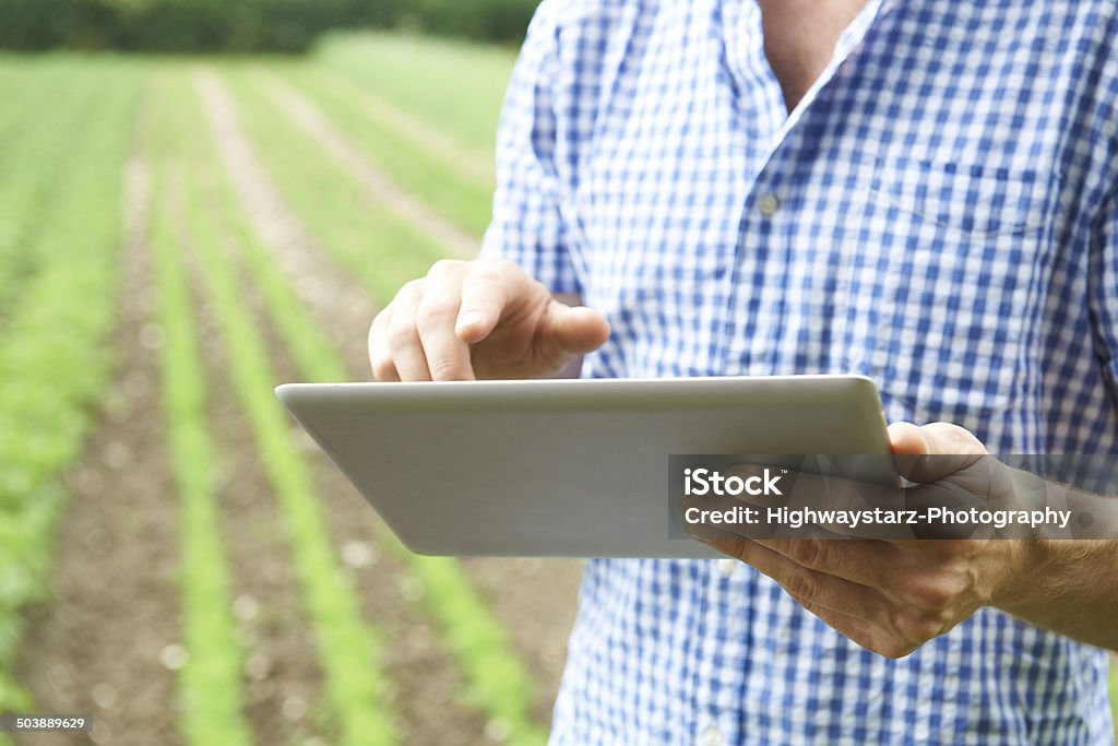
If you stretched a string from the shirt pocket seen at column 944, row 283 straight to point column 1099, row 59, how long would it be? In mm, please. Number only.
129
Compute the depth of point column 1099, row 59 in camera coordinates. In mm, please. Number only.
818
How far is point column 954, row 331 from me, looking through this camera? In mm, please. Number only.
834
